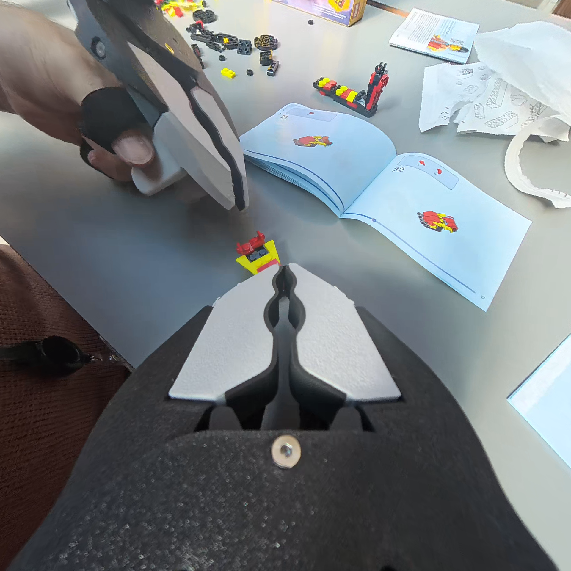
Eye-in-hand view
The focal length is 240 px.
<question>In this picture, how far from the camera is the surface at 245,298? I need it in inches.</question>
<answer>3.9</answer>
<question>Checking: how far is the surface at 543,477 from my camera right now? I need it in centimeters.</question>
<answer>13.5</answer>
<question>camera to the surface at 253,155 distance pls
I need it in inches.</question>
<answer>8.5</answer>
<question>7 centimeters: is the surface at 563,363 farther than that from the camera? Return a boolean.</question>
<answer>true</answer>
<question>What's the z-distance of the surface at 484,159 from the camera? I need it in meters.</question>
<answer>0.241</answer>
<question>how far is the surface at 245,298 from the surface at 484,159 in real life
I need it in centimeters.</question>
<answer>29.2</answer>
